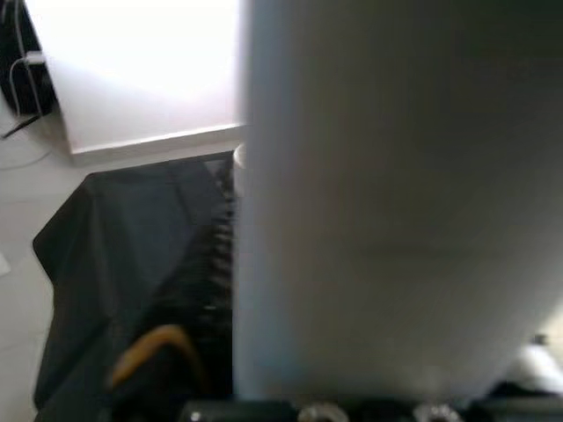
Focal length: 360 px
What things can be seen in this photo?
A large blurry grey cylinder-like object, a black sheet, a blurry dark item with an orange-brown curved part, some cables, a white wall and a pale floor are in view.
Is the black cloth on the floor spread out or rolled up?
The black cloth is spread out.
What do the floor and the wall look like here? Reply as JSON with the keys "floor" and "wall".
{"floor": "pale tiles", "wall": "white with a skirting strip along the bottom"}
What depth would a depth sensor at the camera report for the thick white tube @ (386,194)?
about 5.2 cm
